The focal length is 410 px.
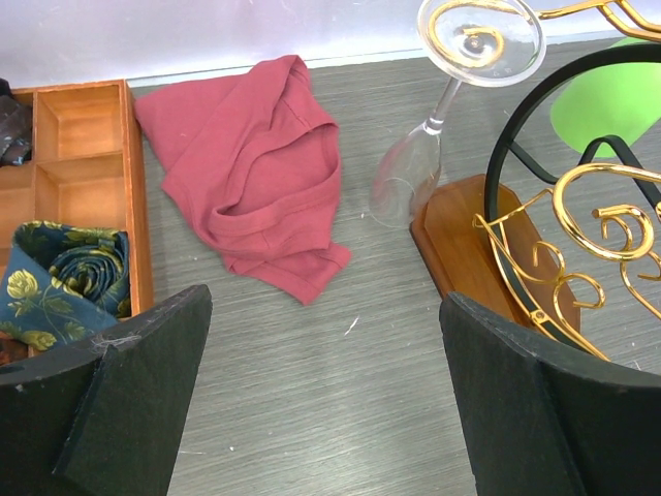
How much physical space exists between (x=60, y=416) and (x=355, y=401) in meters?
0.352

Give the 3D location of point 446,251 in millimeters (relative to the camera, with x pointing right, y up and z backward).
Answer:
(124, -2, -436)

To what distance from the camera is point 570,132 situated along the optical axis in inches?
15.22

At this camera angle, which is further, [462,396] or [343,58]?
[343,58]

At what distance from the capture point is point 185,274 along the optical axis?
0.414 metres

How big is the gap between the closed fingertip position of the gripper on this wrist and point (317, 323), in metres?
0.268

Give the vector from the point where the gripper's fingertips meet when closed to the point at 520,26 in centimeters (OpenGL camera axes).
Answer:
(10.6, 14.0, -7.1)

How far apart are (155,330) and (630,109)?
0.401 meters

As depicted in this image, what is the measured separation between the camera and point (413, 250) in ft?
1.468

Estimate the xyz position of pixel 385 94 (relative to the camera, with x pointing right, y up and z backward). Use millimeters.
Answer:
(70, 197, -513)

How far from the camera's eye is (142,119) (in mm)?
436

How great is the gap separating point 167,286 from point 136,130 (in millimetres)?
175

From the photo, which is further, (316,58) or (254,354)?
(316,58)

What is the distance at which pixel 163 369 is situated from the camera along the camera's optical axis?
4.26 inches

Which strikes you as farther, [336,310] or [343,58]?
[343,58]

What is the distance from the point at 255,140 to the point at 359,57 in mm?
200

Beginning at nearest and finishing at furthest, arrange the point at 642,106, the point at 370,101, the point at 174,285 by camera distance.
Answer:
the point at 642,106, the point at 174,285, the point at 370,101

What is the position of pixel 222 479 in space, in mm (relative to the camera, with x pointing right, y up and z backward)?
(-97, -205, -358)

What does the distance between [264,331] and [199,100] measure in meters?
0.263

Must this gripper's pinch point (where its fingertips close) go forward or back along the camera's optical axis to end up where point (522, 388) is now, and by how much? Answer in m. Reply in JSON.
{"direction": "back", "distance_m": 0.062}

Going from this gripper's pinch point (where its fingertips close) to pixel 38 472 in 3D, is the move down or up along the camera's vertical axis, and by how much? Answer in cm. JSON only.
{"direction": "down", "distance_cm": 2.0}

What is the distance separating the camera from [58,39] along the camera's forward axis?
430 mm

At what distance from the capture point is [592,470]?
0.067 metres

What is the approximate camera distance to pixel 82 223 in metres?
0.415

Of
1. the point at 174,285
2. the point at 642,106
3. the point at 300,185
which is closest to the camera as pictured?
the point at 642,106

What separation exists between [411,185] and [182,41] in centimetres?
32.7

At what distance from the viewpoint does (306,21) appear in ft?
1.574
